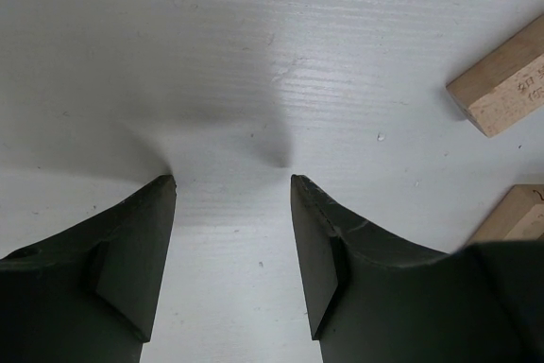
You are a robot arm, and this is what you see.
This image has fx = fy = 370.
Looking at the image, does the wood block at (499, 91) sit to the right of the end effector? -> yes
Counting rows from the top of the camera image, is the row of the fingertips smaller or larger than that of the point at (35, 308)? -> smaller
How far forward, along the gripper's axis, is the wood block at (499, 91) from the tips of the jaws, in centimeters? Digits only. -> 1.3
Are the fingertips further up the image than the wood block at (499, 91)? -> no
